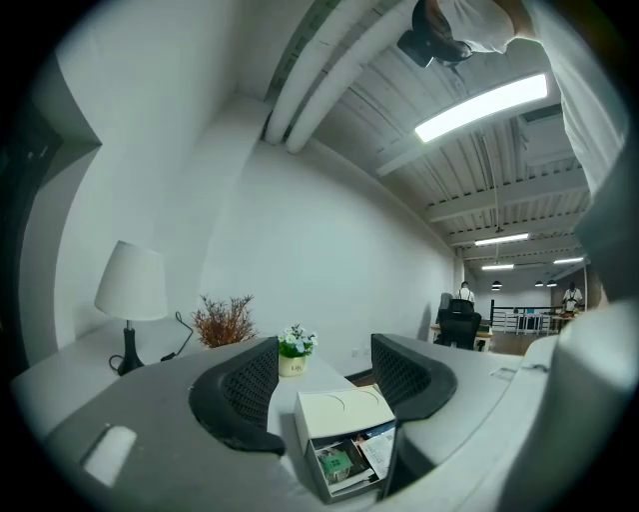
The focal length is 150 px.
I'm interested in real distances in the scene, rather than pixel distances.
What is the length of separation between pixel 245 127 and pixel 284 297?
55.42 inches

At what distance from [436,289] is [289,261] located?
125.59 inches

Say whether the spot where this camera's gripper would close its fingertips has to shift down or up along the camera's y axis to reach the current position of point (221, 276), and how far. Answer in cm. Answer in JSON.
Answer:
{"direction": "down", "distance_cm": 8.8}

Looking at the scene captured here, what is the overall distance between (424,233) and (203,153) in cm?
330.7

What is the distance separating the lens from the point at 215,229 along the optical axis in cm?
79.8

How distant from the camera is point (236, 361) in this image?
6.6cm

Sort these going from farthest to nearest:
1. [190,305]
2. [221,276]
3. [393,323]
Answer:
1. [393,323]
2. [221,276]
3. [190,305]

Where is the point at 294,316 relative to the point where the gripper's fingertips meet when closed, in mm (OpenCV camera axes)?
(-243, 451, 1103)

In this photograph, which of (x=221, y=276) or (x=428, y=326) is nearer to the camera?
(x=221, y=276)

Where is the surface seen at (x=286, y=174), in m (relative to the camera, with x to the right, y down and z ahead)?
(-0.328, -0.758, 1.263)

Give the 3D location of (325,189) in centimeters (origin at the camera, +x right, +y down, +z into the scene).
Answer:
(4.3, -69.1, 146.3)

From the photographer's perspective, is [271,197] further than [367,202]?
No

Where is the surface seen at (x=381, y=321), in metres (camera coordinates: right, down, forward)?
(0.765, 0.822, 1.758)

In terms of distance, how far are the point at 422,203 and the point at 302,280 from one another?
2626 millimetres

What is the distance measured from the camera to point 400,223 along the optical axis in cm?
209.9

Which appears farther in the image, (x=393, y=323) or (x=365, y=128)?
(x=393, y=323)

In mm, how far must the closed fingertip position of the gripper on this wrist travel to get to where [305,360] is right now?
544

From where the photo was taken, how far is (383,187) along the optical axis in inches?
72.00

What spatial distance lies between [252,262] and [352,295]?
3.408 feet

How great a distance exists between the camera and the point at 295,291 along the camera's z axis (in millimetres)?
1237

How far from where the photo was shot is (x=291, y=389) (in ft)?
1.293

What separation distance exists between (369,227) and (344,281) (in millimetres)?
731

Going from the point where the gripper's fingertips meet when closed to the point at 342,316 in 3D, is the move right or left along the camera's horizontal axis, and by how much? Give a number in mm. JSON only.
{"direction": "right", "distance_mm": 207}

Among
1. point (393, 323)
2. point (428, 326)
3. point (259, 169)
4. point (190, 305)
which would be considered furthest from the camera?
point (428, 326)

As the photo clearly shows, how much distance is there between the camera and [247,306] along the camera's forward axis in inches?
40.87

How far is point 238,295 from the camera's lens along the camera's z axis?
3.323ft

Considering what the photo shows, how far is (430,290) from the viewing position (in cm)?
256.3
